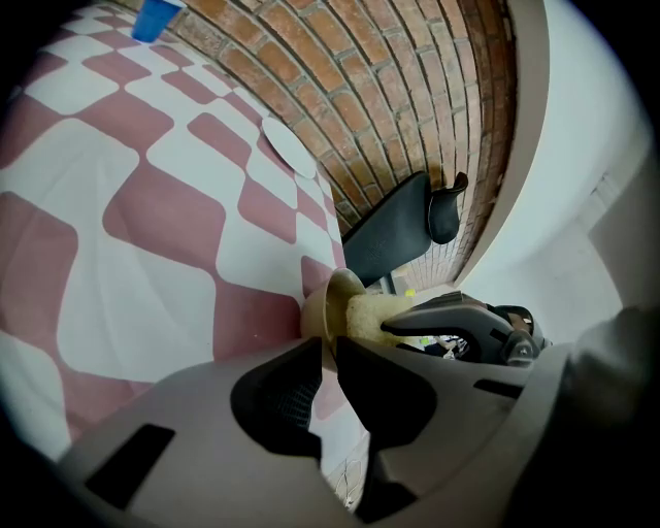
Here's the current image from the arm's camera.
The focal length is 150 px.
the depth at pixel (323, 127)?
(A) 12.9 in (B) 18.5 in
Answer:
(A) 12.9 in
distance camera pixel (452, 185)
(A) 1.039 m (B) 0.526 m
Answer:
(B) 0.526 m
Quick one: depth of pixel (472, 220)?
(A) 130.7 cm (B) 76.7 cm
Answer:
(B) 76.7 cm
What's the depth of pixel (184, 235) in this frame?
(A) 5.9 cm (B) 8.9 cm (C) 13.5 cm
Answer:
(B) 8.9 cm
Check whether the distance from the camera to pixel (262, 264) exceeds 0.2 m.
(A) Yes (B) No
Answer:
(B) No
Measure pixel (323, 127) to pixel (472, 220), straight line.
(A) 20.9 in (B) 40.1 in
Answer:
(B) 40.1 in
